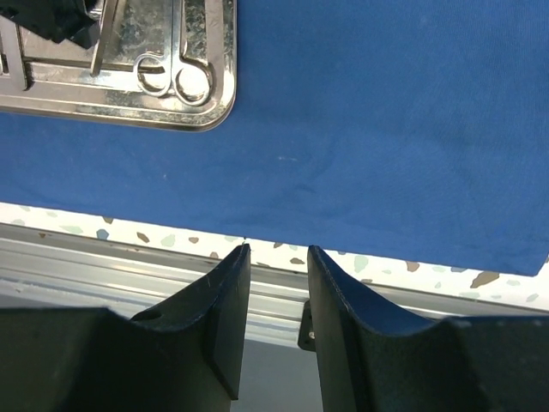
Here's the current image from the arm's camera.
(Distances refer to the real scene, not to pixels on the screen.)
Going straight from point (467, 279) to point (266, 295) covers 19 cm.
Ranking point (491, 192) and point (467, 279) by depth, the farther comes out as point (467, 279).
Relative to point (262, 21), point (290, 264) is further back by 11 cm.
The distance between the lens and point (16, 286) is 39 cm.
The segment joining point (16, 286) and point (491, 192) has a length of 50 cm.
